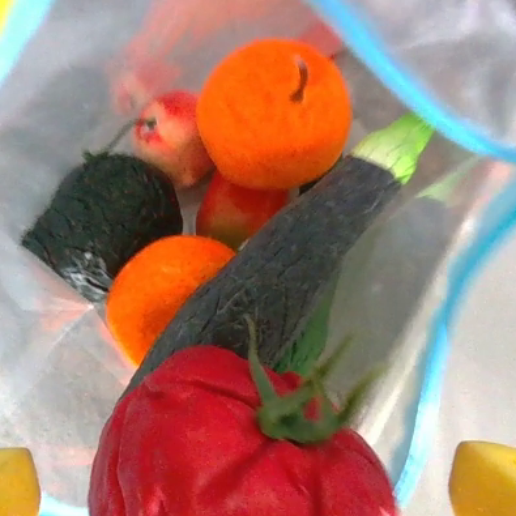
Prompt: Does the small red fruit at (170, 140) fall short of being as close to the camera as the pepper at (238, 486)?
Response: yes

Prompt: In a depth map where nearer surfaces are rendered brighter, which of the pepper at (238, 486) or the small red fruit at (170, 140) would appear brighter?
Response: the pepper

